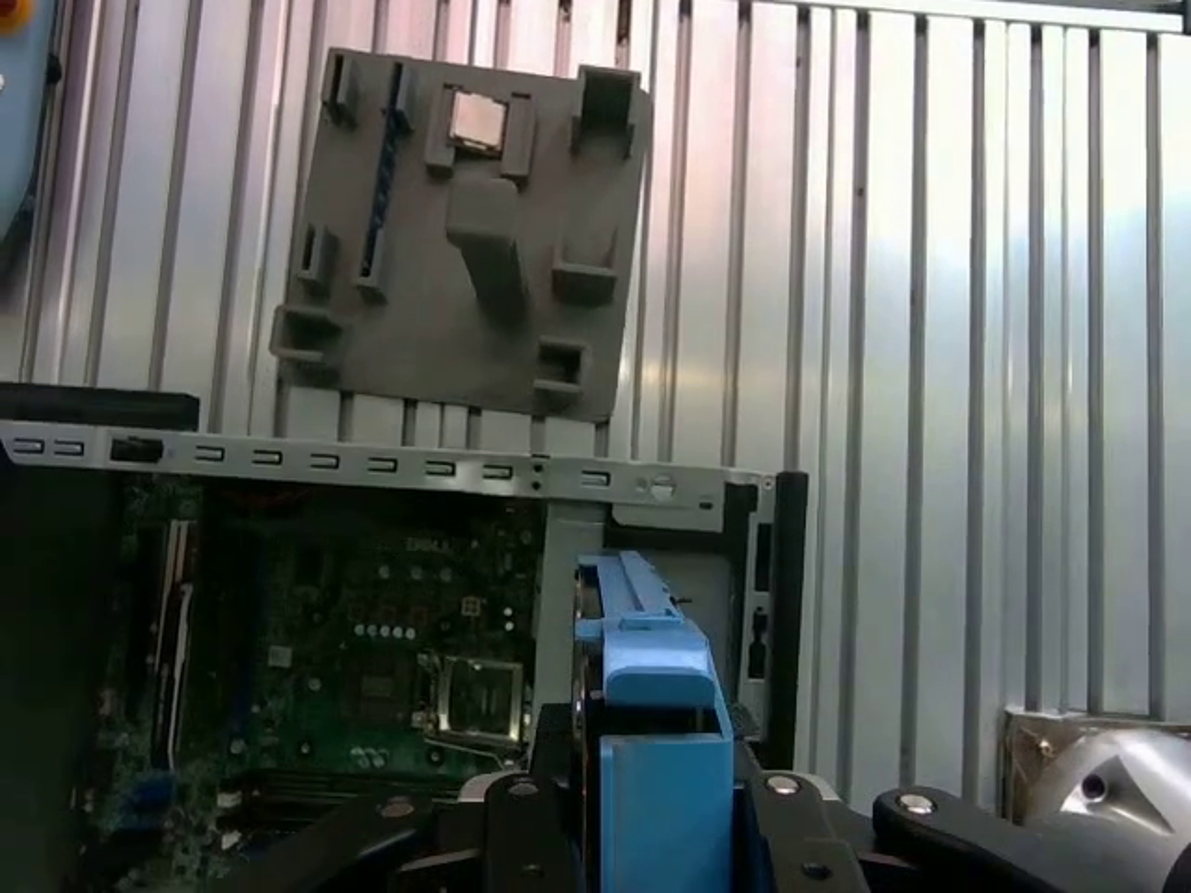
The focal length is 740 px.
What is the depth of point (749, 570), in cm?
28.9
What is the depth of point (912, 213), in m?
0.483
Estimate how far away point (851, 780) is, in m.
0.451
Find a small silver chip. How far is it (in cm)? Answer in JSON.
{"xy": [477, 116], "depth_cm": 45.8}
